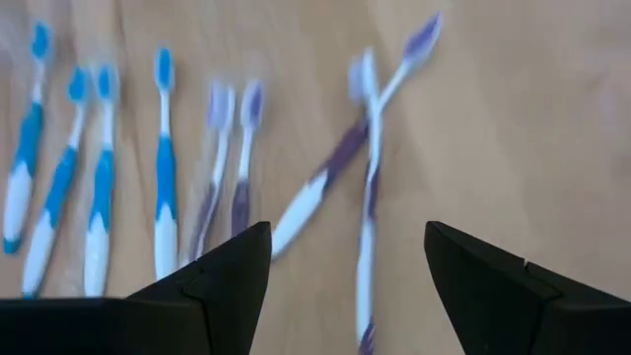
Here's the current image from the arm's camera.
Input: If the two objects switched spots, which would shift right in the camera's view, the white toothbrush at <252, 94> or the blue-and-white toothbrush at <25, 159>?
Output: The blue-and-white toothbrush
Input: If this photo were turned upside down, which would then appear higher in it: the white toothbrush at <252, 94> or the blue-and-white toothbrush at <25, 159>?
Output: The blue-and-white toothbrush
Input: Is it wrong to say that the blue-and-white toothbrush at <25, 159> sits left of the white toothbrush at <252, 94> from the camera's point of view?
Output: No
